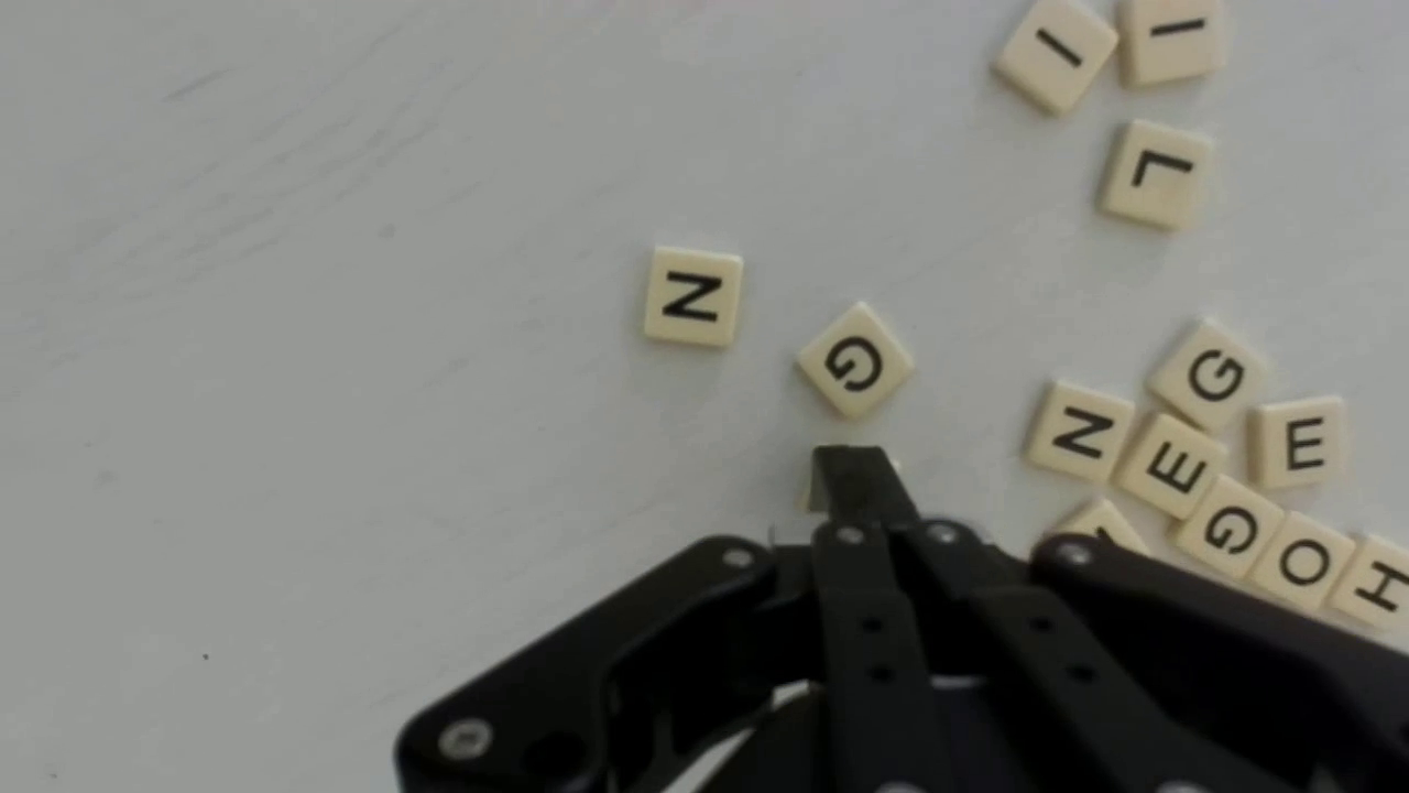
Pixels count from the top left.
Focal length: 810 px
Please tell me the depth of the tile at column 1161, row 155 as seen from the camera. About 0.165 m.
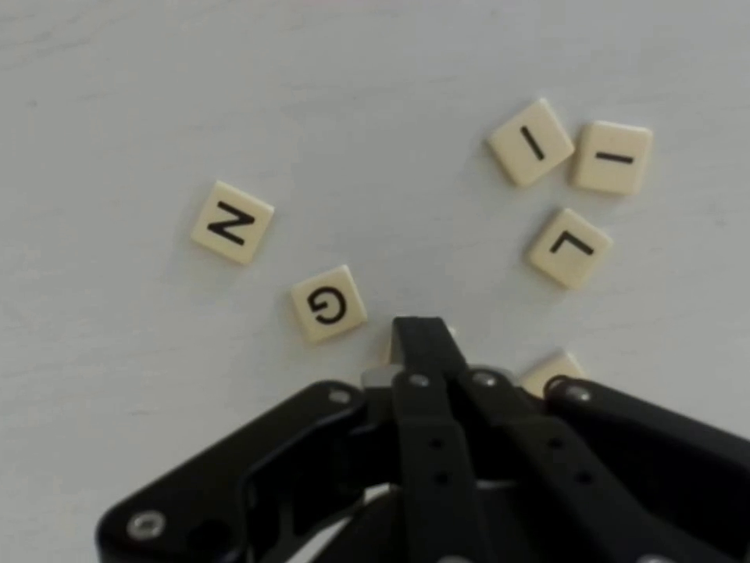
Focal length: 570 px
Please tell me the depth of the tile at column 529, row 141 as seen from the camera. About 0.160 m.
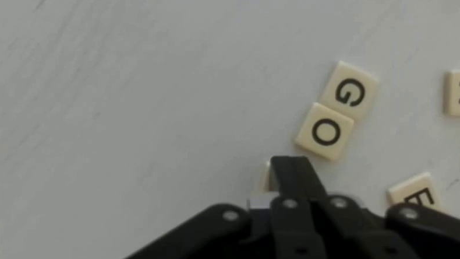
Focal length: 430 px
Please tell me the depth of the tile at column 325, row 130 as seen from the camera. About 0.175 m.
